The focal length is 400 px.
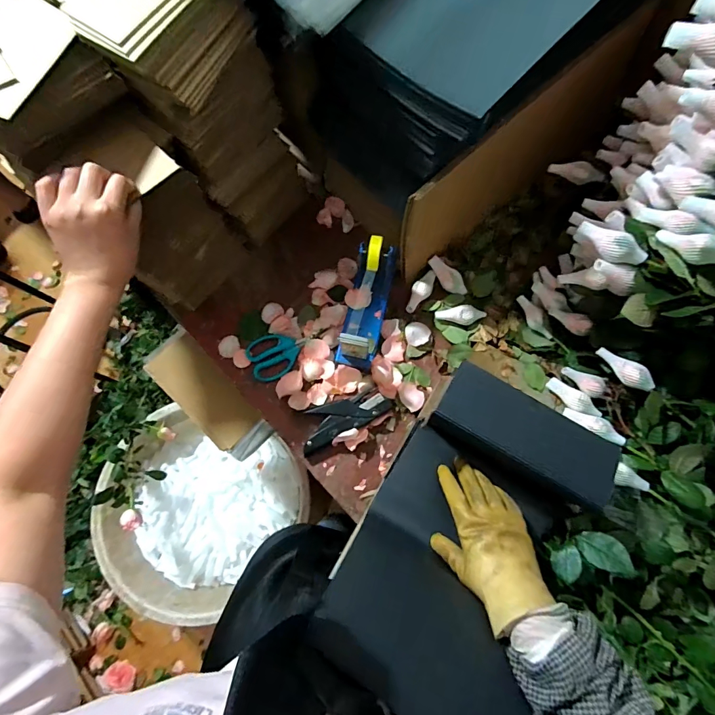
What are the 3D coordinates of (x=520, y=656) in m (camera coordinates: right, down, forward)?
(0.154, 0.282, 0.381)

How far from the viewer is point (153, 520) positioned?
3.937 feet

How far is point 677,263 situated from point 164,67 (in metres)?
0.611

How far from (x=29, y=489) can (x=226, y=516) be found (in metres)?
0.885

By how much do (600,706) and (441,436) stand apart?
1.001 ft

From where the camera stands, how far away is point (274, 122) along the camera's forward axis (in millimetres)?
583

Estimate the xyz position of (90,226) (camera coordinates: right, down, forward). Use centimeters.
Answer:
(-27.5, -13.4, 41.5)

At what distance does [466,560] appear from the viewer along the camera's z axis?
1.497ft

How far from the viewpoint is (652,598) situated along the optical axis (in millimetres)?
509

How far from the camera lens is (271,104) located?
1.831 ft

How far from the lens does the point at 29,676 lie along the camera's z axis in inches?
8.84

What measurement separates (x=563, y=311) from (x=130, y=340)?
155.9cm

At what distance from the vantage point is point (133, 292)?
1548mm

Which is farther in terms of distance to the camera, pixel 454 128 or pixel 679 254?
pixel 679 254

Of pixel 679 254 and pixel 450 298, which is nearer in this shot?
pixel 679 254

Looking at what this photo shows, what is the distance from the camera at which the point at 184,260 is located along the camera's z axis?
62.9cm

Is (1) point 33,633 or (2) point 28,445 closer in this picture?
(1) point 33,633

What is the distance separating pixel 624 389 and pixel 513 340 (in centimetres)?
17.4

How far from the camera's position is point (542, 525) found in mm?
572

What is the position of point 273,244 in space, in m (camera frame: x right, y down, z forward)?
(-0.152, -0.204, 0.729)

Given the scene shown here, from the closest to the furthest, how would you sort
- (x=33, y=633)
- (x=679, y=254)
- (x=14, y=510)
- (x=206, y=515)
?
(x=33, y=633)
(x=14, y=510)
(x=679, y=254)
(x=206, y=515)

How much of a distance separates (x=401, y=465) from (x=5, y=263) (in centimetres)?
204.2

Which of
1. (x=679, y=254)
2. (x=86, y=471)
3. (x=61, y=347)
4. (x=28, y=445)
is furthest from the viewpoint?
(x=86, y=471)
